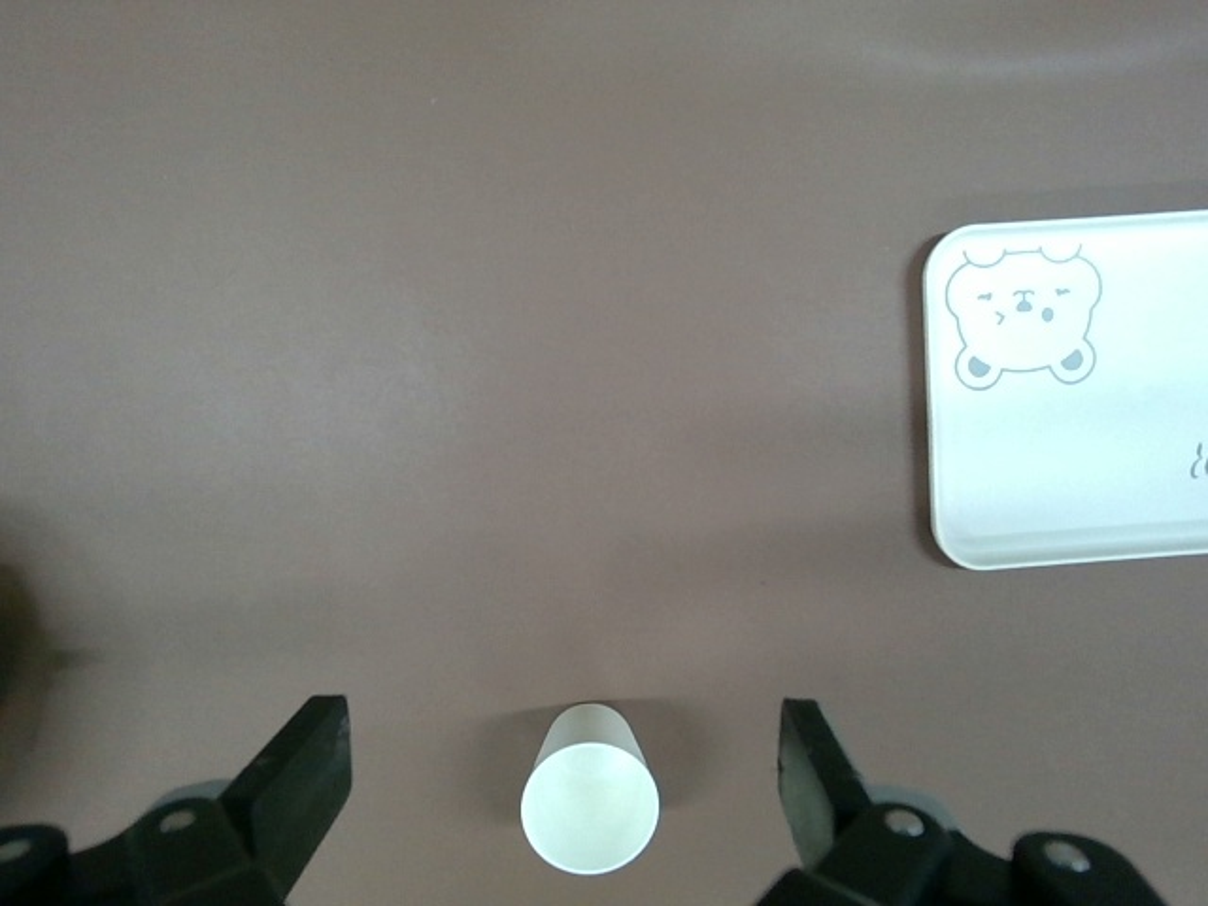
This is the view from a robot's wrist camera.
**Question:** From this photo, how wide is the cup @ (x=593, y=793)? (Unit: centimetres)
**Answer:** 7.4 cm

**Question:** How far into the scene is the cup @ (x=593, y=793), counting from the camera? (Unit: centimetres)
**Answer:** 41.3 cm

